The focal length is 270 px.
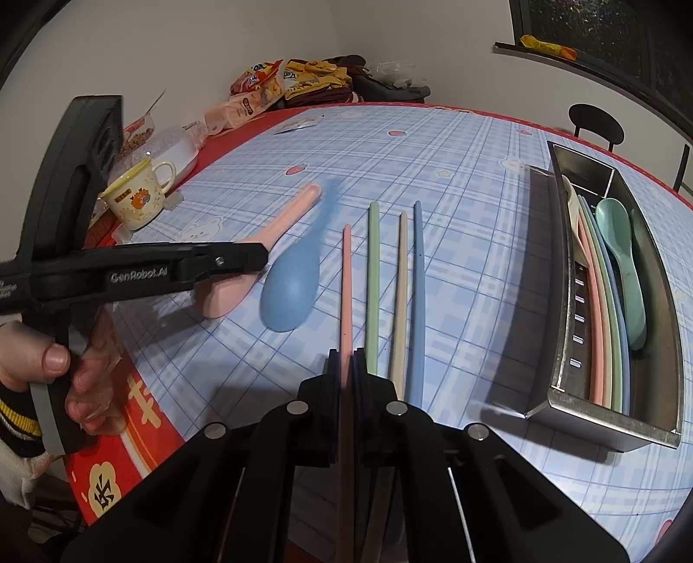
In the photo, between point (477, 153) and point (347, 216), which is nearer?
point (347, 216)

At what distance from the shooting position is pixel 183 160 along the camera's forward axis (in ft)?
1.236

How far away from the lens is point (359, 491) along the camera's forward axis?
9.2 centimetres

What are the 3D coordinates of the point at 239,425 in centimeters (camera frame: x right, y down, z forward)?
(-5.5, 7.2, 11.8)

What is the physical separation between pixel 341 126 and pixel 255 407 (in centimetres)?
43.9

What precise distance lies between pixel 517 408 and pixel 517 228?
13.8cm

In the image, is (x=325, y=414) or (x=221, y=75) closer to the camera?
(x=325, y=414)

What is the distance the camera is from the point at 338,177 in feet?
0.865

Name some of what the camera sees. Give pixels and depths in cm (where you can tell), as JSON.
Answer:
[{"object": "pink chopstick", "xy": [347, 282], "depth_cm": 16.6}, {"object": "yellow mug", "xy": [139, 199], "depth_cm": 28.0}, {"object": "steel tray", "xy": [563, 303], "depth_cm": 8.5}, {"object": "black chair", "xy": [596, 121]}, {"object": "teal spoon", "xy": [620, 243]}]

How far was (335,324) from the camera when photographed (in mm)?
149

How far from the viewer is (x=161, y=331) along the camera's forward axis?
17.1cm

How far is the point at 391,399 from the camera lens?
0.285 ft

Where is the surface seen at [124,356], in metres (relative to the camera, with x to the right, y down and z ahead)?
(-0.185, 0.057, 0.161)

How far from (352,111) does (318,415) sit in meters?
0.559

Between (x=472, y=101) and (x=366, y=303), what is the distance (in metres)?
1.230

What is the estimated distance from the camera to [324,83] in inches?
26.34

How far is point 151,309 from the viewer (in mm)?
190

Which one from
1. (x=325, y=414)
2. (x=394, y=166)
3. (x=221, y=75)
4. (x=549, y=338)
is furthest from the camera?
(x=221, y=75)
